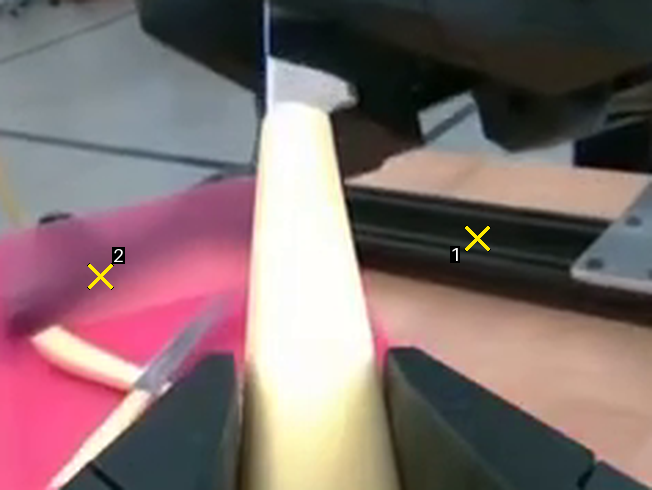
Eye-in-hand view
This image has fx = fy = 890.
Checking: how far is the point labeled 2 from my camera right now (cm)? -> 54.9 cm.
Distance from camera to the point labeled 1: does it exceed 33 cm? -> Yes.
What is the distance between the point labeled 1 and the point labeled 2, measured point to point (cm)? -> 23.5 cm.
